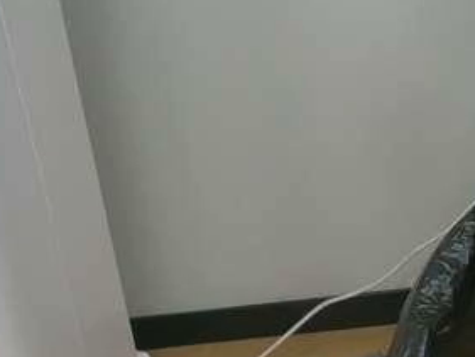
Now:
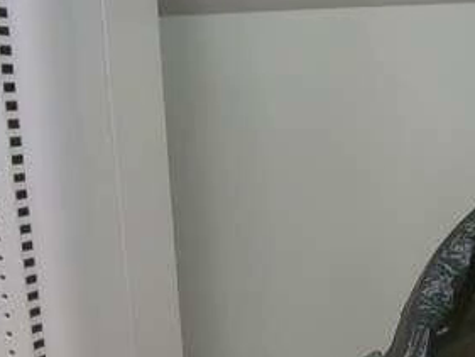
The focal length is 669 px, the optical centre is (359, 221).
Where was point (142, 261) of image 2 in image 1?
[58, 168]
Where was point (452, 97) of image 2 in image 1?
out of view
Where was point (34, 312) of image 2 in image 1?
out of view
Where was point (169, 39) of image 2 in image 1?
out of view
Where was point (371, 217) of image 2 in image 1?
[297, 112]
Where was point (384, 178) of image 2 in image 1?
[307, 69]
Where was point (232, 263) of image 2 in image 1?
[158, 174]
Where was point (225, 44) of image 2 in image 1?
out of view
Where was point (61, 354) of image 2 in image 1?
out of view
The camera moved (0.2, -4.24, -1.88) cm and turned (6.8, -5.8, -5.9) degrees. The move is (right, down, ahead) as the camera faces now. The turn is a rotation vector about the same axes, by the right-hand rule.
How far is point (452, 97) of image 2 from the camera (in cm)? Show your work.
Same point in image 1: out of view, so can't triangulate
Depth by eye ≈ 100.7 cm
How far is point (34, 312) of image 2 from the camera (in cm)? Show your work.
Same point in image 1: out of view, so can't triangulate
Depth by eye ≈ 54.8 cm
